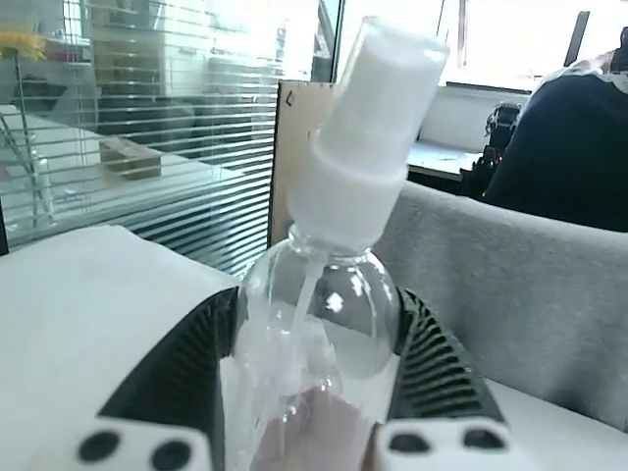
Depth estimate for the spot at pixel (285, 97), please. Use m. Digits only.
1.035

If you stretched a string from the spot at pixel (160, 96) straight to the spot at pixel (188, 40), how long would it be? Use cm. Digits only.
13.1

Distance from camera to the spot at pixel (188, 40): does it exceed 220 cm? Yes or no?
No.

